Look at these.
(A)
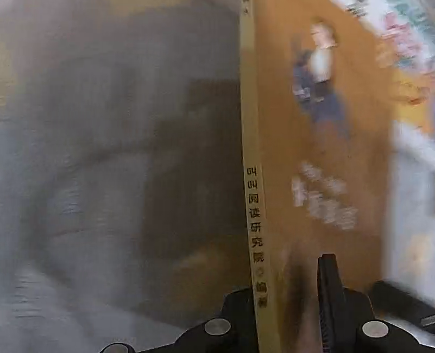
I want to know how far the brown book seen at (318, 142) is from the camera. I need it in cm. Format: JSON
{"result_cm": 16.6}

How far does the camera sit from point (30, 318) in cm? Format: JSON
{"result_cm": 9.8}

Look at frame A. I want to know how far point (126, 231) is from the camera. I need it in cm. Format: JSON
{"result_cm": 12.4}

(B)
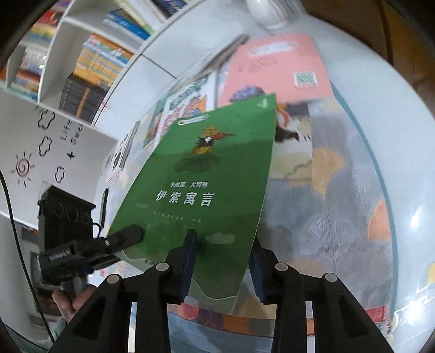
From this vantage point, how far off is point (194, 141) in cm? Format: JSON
{"result_cm": 18.1}

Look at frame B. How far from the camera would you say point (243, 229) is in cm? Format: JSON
{"result_cm": 10.5}

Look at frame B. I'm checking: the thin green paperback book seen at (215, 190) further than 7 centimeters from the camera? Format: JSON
{"result": true}

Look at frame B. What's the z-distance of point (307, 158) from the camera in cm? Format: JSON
{"result_cm": 13.9}

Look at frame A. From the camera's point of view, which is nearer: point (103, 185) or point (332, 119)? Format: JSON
{"result": "point (103, 185)"}

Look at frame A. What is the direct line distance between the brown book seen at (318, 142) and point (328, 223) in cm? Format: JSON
{"result_cm": 4.2}

